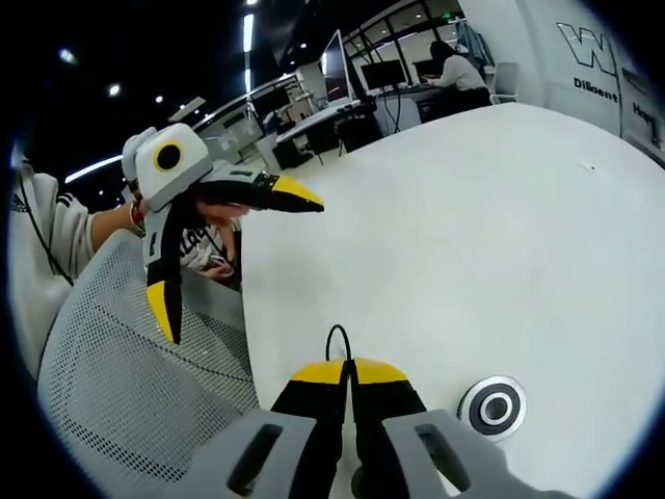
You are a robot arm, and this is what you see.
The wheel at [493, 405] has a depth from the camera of 76 millimeters.
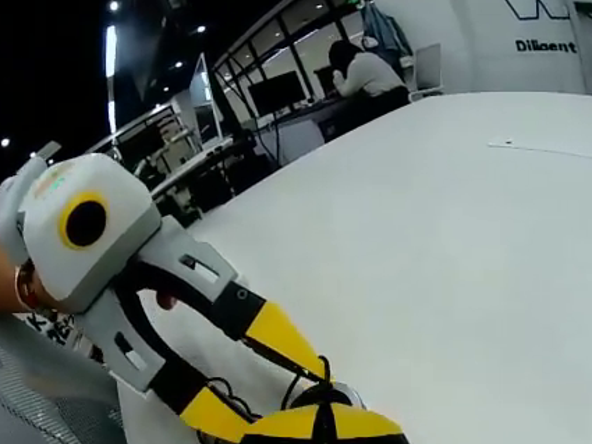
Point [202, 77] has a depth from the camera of 726 millimeters.
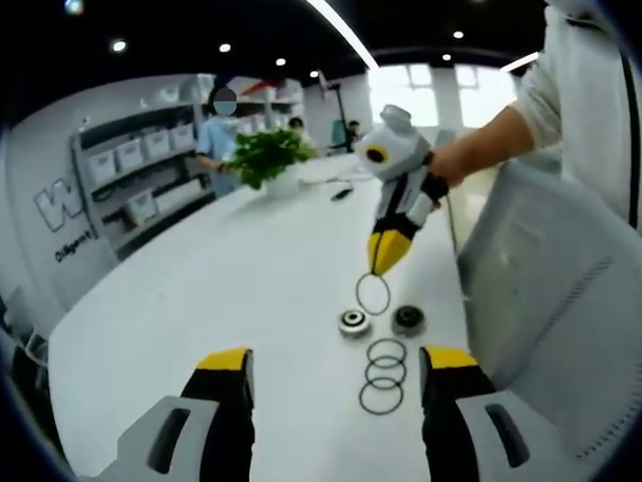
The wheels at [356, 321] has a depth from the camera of 256 millimeters.
